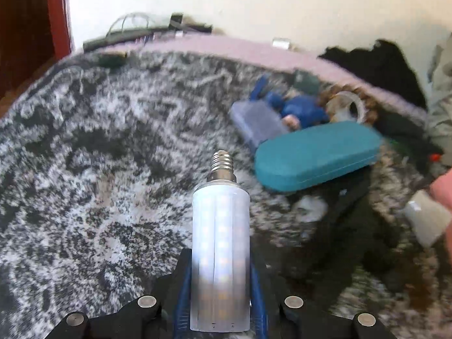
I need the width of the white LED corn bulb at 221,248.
2.9 cm
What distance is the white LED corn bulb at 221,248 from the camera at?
10.1 cm
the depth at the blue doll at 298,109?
24.1 cm
